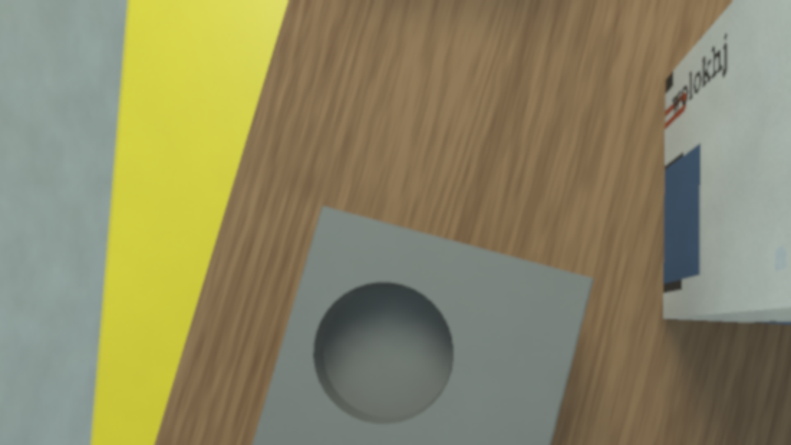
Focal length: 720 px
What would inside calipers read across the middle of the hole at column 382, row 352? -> Roughly 0.031 meters.
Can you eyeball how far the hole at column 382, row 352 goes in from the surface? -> Roughly 0.014 meters.
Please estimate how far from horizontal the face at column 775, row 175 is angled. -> Roughly 90°.
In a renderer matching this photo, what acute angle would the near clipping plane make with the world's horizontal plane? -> Roughly 10°.
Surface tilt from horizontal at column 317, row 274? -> Roughly 0°.
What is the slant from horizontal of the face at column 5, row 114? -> Roughly 90°.
